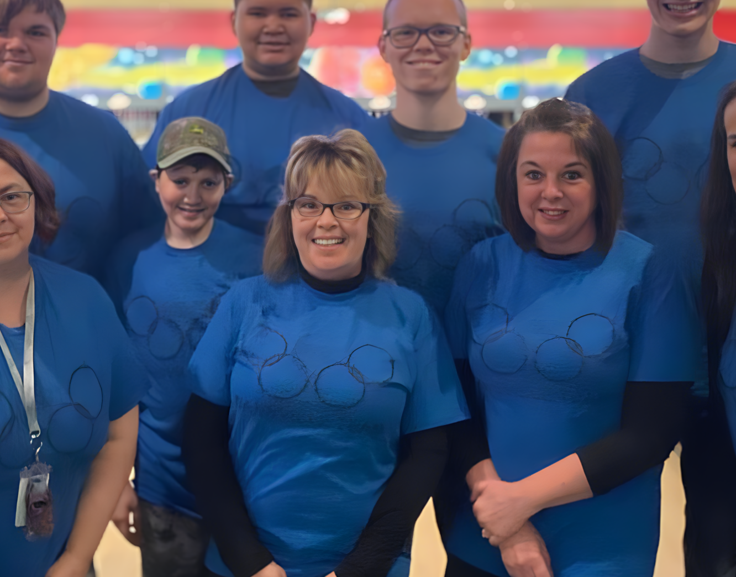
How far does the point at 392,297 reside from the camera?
1300 mm

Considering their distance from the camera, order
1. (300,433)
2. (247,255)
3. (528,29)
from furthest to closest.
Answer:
(528,29) > (247,255) > (300,433)

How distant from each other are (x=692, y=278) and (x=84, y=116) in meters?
0.97

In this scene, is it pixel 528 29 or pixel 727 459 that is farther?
pixel 528 29

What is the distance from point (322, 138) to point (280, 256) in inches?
6.7

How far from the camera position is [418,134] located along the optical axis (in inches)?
62.3

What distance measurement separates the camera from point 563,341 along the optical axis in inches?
50.4

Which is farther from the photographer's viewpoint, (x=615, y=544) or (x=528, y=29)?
(x=528, y=29)

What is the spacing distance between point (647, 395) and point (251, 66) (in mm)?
849

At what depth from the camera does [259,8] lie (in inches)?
63.5

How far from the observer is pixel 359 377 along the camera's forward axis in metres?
1.24

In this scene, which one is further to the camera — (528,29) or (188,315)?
(528,29)

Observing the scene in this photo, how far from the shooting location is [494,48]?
7468 millimetres

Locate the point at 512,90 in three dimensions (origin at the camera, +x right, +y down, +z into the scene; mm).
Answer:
(1149, -1600, 7815)

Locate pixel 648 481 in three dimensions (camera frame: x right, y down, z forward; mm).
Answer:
(362, 249, 1350)

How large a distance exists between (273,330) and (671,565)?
5.36 ft

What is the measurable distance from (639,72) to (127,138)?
85 cm

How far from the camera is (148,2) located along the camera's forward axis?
652 cm

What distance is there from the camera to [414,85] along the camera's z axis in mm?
1567

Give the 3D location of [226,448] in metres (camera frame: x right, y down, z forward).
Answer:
(-0.19, 0.21, 1.30)

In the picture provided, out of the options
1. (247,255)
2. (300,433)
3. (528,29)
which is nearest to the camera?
(300,433)

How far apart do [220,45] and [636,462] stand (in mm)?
6151

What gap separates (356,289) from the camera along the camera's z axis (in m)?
1.30
